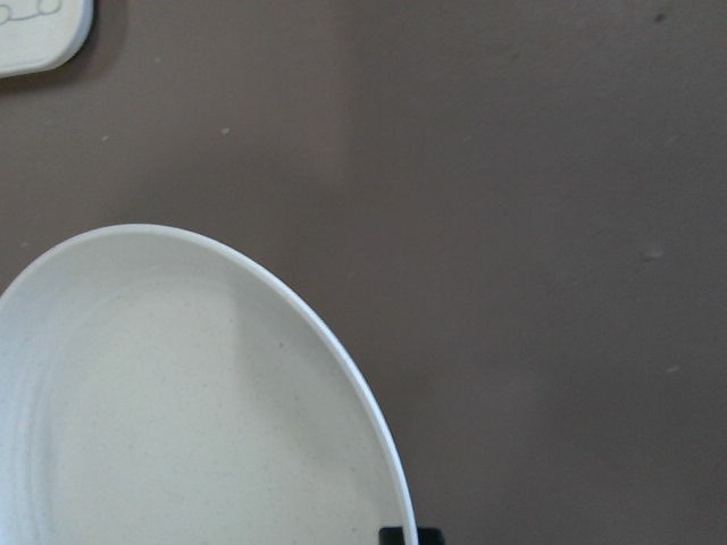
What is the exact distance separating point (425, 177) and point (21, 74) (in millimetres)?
235

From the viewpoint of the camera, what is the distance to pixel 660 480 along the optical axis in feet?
0.669

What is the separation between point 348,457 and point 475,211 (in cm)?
11.5

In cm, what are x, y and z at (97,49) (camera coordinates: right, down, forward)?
(-14.8, -12.3, 29.0)

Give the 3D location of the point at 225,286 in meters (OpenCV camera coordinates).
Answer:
(-0.048, 0.005, 0.179)

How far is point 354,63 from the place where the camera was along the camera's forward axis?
24.1cm

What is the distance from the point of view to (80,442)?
0.207 m

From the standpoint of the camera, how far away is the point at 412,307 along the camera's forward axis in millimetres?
235

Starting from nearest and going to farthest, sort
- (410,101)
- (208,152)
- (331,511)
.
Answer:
(331,511) → (410,101) → (208,152)

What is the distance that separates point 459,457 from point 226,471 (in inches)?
4.01

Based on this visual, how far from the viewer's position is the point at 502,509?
22.5 centimetres

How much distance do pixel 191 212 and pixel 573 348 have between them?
0.638 ft

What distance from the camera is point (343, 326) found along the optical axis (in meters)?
0.247

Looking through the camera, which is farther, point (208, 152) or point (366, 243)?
point (208, 152)

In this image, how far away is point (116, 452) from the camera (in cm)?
20.1

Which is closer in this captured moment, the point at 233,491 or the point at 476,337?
the point at 233,491

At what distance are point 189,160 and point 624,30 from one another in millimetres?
207

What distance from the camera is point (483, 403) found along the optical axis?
0.226 m

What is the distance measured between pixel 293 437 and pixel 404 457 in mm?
81

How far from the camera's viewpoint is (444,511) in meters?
0.233

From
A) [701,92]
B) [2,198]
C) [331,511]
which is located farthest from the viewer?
[2,198]

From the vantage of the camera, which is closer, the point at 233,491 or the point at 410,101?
the point at 233,491

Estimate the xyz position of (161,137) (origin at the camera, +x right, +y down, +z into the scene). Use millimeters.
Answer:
(-107, -70, 278)
